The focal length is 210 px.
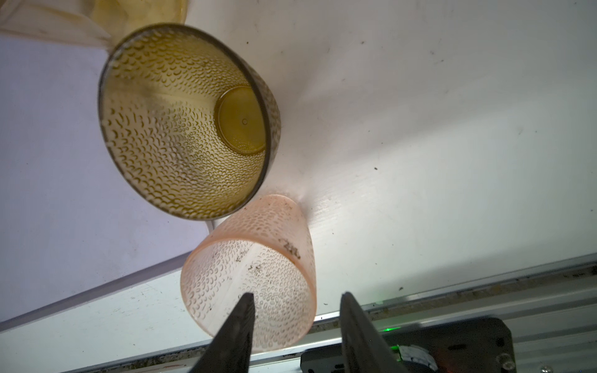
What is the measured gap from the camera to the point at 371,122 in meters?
0.145

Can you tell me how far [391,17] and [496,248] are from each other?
0.596 ft

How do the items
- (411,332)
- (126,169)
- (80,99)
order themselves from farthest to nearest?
1. (411,332)
2. (80,99)
3. (126,169)

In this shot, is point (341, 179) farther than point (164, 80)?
Yes

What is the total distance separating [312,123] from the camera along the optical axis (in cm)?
14.9

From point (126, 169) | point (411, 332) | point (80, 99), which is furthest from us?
point (411, 332)

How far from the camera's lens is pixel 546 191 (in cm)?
15.0

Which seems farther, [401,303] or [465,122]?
[401,303]

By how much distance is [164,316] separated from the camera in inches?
9.32

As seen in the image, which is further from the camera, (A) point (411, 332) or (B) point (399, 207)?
(A) point (411, 332)

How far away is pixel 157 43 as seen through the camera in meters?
0.080

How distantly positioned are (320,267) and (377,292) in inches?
2.30

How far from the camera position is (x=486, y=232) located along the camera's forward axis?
165mm

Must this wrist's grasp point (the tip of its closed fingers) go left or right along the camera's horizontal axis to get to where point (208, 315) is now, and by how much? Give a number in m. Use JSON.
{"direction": "left", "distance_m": 0.050}

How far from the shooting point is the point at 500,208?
0.516 feet

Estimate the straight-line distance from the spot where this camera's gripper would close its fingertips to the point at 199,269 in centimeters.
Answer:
5.8

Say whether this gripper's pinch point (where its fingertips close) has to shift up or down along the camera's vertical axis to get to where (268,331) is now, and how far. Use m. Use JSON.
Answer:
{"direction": "down", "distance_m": 0.034}

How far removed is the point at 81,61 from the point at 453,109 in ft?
0.859

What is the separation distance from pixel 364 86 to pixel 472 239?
14.3 centimetres

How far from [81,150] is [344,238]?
0.232 meters

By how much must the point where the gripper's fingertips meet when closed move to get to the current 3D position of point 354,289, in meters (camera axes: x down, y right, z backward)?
(0.044, 0.054, -0.104)

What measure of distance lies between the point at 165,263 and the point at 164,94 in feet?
0.529

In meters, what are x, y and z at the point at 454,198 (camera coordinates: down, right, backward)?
(0.011, 0.118, -0.158)

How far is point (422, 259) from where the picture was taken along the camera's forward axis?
0.587 ft

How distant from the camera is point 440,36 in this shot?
12.6 cm

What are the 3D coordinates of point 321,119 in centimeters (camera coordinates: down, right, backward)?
(-4.2, 1.6, -14.7)

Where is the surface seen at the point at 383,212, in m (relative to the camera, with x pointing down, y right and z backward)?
(0.022, 0.069, -0.168)
